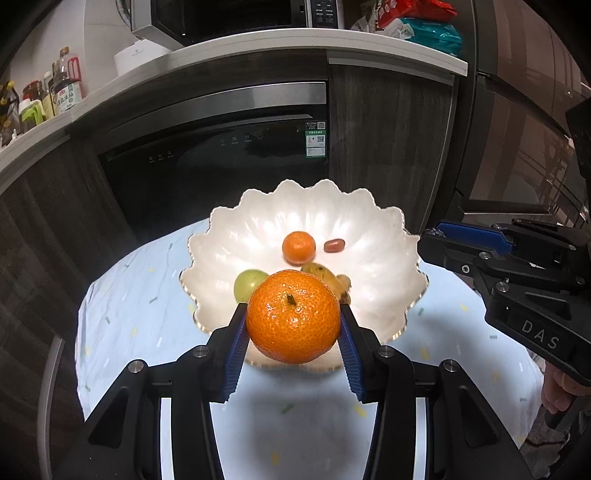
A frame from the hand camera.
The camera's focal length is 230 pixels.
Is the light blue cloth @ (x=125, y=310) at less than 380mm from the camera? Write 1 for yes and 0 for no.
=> 1
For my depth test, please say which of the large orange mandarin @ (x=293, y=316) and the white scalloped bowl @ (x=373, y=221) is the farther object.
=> the white scalloped bowl
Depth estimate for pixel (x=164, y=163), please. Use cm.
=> 45.1cm
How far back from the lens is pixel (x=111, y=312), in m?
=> 0.258m
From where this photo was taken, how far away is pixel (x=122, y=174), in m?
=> 0.446m
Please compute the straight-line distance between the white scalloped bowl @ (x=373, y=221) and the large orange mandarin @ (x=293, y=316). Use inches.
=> 10.1in
